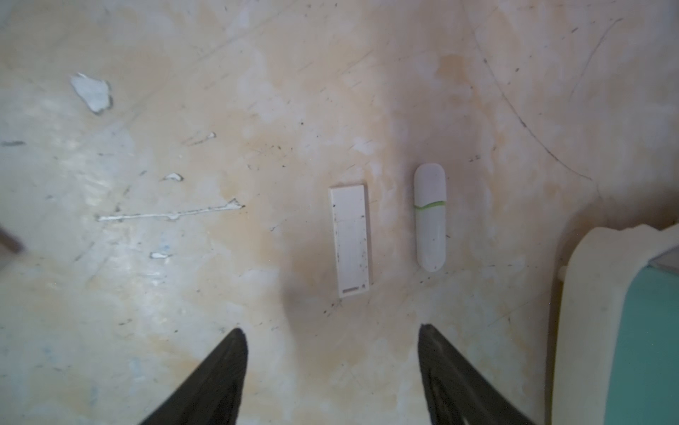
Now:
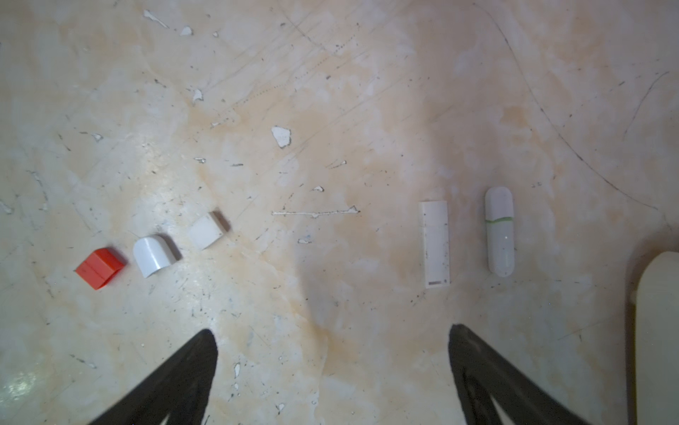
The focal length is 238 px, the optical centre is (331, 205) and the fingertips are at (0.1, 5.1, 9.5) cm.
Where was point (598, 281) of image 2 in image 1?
[531, 261]
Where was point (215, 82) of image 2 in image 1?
out of view
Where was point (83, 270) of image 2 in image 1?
out of view
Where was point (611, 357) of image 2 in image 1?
[536, 333]
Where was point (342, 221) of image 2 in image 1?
[219, 221]
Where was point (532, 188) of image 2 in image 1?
[469, 162]
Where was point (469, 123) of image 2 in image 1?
[395, 77]
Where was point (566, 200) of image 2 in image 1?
[505, 176]
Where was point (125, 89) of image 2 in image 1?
out of view
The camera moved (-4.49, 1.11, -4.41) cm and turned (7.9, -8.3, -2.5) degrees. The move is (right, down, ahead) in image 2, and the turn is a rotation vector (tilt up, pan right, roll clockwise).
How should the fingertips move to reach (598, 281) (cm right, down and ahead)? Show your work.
Same point in image 1: (531, 261)
Lens distortion: small
Corrected for the turn = (531, 261) rotated by (-7.9, 8.3, 2.5) degrees = (608, 321)
Disparity in y = 321 − 281 = 40 px
Pixels from centre = 321 − 205 = 116 px
Depth = (focal length × move down − pixels from centre × move ahead) ÷ disparity = (238 × 1.11 − 116 × (-4.41)) ÷ 40 = (264.18 − (-511.56)) ÷ 40 = 775.74 ÷ 40 = 19.4 cm
Right of the camera ≈ 21.8 cm
Down from the camera ≈ 5.8 cm
From the fingertips = (right, down, depth) − fingertips = (21.8, 5.8, 19.4) − (0.1, 5.1, 9.5) = (21.7, 0.7, 9.9) cm
Between the fingers? no
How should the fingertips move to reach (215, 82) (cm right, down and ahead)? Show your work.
Same point in image 1: out of view, so can't triangulate
Depth by eye ≈ 14.8 cm
Right of the camera ≈ -7.2 cm
Down from the camera ≈ -7.1 cm
From the fingertips = (right, down, depth) − fingertips = (-7.2, -7.1, 14.8) − (0.1, 5.1, 9.5) = (-7.3, -12.2, 5.3) cm
Between the fingers? no
